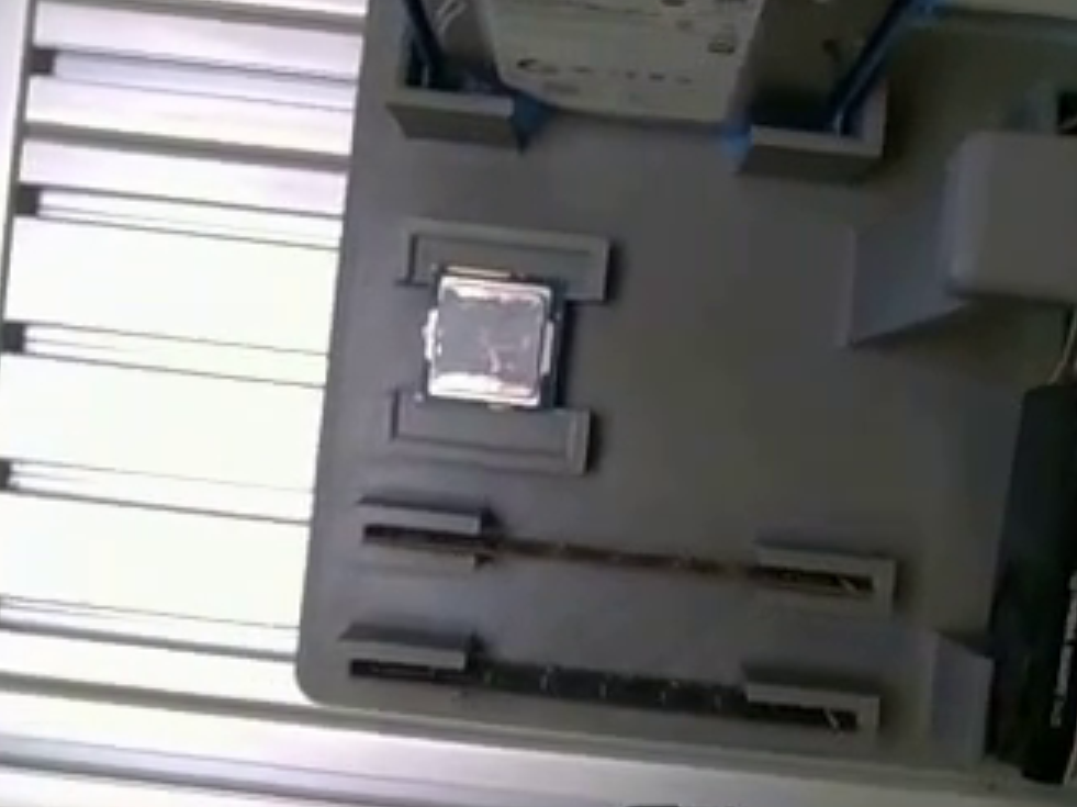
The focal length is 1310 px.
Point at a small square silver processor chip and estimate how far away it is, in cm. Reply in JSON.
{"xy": [492, 334], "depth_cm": 35.0}
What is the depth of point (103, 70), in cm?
36.8
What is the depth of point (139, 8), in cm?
36.8
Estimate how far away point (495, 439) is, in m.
0.355
